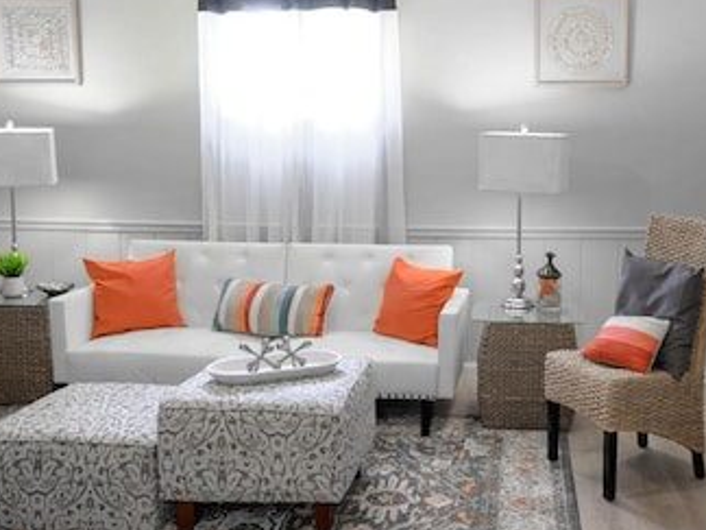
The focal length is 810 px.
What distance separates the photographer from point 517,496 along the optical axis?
3.07 m

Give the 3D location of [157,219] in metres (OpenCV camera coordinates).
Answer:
(-1.10, -0.27, 4.79)

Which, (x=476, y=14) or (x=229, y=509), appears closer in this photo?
(x=229, y=509)

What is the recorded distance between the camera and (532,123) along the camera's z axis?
14.1 ft

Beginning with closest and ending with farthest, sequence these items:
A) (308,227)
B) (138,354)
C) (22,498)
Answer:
(22,498) → (138,354) → (308,227)

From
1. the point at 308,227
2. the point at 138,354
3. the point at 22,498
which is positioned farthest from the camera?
the point at 308,227

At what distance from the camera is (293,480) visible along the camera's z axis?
2.76 m

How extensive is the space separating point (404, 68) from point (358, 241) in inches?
38.4

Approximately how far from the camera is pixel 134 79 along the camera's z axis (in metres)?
4.68

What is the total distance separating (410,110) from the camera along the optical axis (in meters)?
4.41

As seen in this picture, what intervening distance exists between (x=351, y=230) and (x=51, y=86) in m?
1.90

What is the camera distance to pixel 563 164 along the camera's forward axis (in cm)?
376

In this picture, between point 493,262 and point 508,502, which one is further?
point 493,262

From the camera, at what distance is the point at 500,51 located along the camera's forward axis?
4260 millimetres

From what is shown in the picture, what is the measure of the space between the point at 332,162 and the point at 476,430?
65.0 inches

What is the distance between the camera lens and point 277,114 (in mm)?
4472

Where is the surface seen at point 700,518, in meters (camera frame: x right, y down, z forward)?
(1.26, 0.92, 2.83)

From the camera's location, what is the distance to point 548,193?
3.82 meters

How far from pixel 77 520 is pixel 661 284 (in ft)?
7.73

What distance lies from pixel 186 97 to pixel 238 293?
1262 millimetres

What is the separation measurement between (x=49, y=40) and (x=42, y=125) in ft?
1.56

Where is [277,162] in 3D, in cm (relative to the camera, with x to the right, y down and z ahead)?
(-40, -56, 451)

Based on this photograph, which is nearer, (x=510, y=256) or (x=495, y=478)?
(x=495, y=478)
